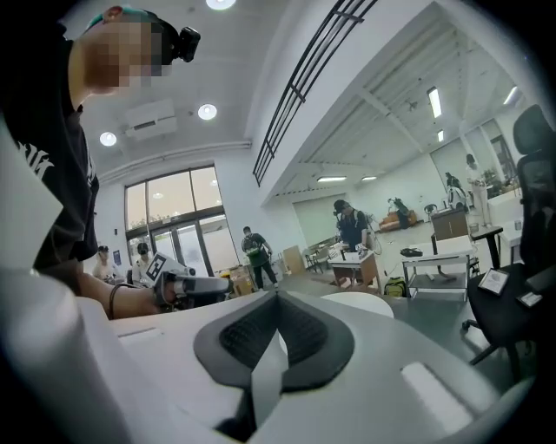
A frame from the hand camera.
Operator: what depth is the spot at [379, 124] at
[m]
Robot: ~1.86 m
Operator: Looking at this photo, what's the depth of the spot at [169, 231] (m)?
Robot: ~3.39 m
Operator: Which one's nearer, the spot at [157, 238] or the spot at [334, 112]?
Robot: The spot at [334, 112]
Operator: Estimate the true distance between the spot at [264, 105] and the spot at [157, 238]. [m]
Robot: ~4.96 m
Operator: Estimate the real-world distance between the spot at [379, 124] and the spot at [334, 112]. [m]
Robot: ~1.57 m
